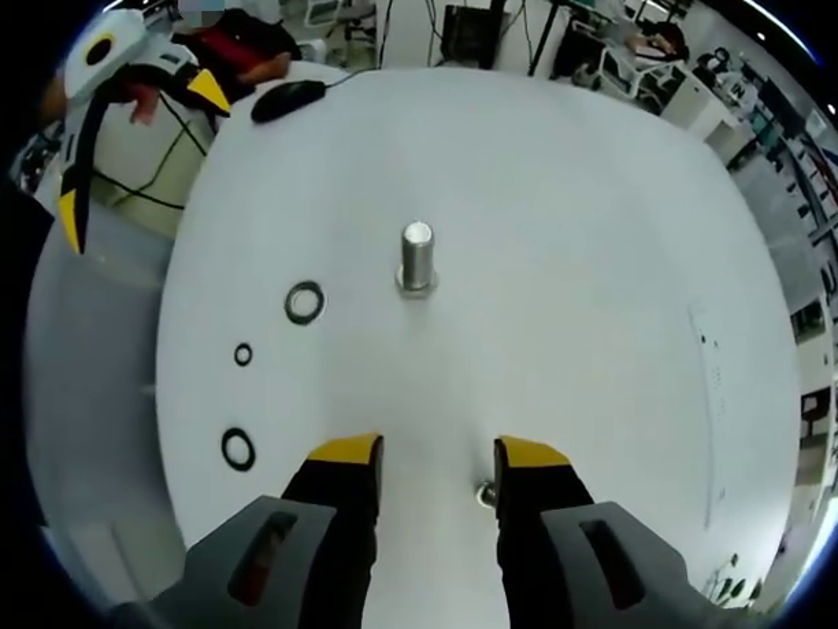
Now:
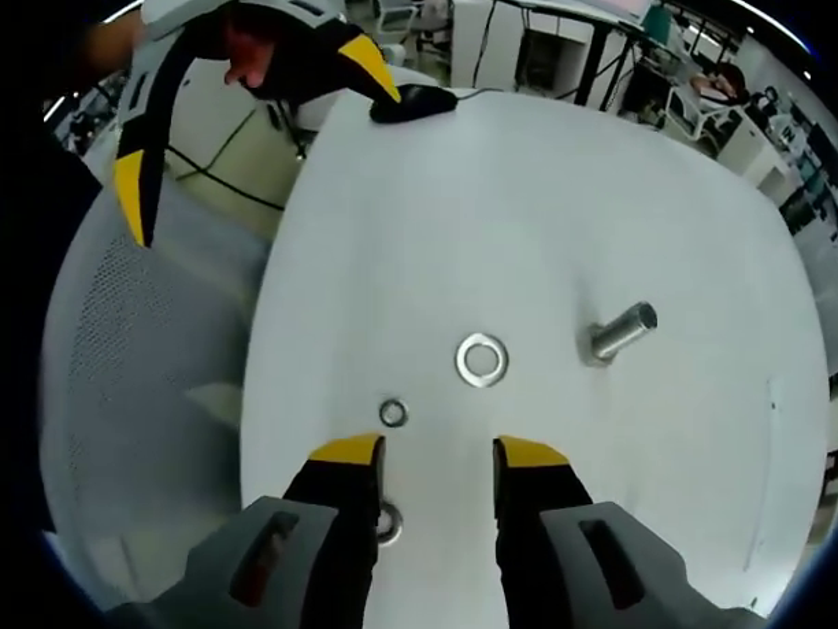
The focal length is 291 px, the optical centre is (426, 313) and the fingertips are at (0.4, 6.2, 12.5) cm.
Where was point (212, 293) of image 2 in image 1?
[134, 294]
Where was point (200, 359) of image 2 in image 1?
[129, 349]
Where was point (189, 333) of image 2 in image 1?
[120, 329]
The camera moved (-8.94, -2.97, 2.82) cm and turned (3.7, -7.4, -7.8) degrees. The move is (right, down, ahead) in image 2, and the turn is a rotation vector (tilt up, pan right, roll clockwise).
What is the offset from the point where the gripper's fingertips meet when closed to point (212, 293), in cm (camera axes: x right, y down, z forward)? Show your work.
Match in image 1: (134, 294)
Lens distortion: too large to triangulate
Depth by eye ≈ 18.3 cm
Right of the camera ≈ -16.8 cm
Down from the camera ≈ -1.5 cm
From the fingertips = (right, down, depth) - fingertips = (-16.8, -1.5, 18.3) - (0.4, 6.2, 12.5) = (-17.2, -7.7, 5.8) cm
Would the fingertips close on that exact spot? no
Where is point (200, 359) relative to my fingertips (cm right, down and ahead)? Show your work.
Match in image 1: (129, 349)
Lens distortion: too large to triangulate
Depth by eye ≈ 16.6 cm
Right of the camera ≈ -16.8 cm
Down from the camera ≈ 3.4 cm
From the fingertips = (right, down, depth) - fingertips = (-16.8, 3.4, 16.6) - (0.4, 6.2, 12.5) = (-17.2, -2.8, 4.1) cm
Would the fingertips close on that exact spot? no
